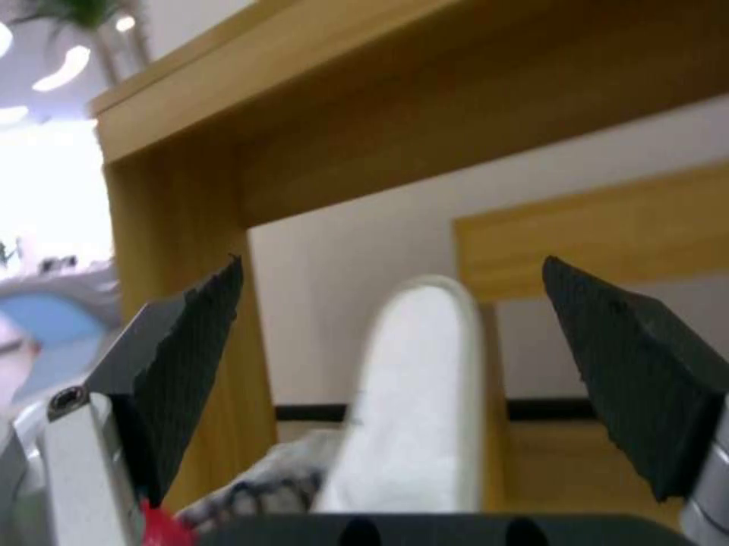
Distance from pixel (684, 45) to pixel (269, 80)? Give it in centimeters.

66.1 cm

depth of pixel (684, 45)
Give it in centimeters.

59.1 cm

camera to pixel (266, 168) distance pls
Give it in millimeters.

970 mm

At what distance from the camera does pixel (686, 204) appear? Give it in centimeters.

37.1 cm

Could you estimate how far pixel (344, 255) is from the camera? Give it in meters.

1.237 m

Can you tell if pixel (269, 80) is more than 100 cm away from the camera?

No

